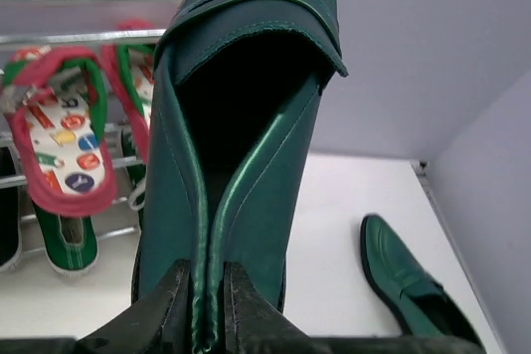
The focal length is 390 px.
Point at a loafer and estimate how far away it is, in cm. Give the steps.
Position in the image: (423, 308)
Opposite edges: (388, 308), (431, 276)
Size in the image = √((431 − 388)² + (308 − 276)²) = 54 px
Physical size ≈ 8.9 cm
Depth = focal length × physical size / size in the image = 390 × 8.9 / 54 = 64.3 cm
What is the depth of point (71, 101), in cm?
44.2
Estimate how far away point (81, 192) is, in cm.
37.6
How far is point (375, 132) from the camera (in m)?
0.785
